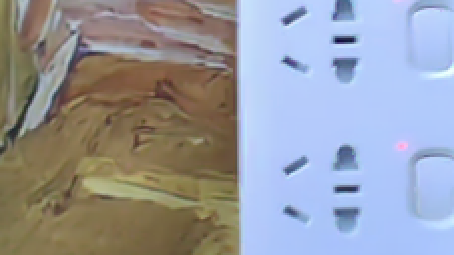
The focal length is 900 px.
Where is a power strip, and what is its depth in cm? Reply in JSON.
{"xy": [369, 4], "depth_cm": 24.6}
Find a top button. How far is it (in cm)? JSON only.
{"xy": [431, 18], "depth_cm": 24.6}
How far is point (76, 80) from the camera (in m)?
0.281
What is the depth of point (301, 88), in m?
0.244
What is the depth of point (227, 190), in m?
0.282
